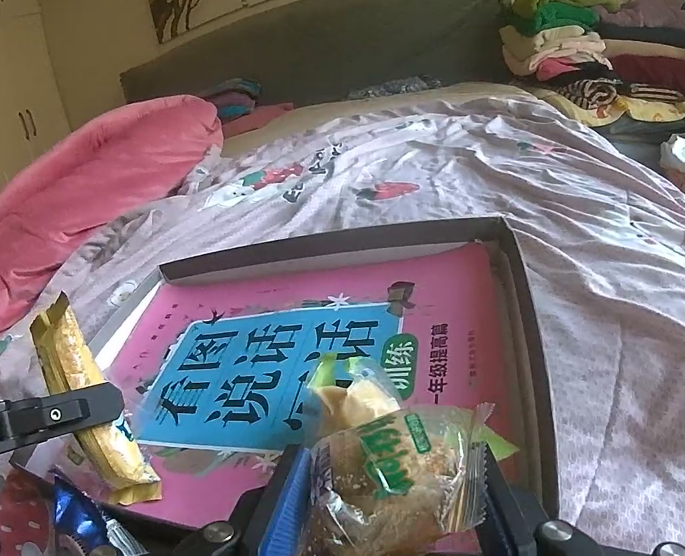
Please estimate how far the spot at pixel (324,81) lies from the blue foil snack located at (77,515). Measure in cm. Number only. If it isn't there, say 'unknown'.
208

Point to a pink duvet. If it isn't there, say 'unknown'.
(63,183)

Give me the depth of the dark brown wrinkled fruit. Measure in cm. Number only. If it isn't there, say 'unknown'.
unknown

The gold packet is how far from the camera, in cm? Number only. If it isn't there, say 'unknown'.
17

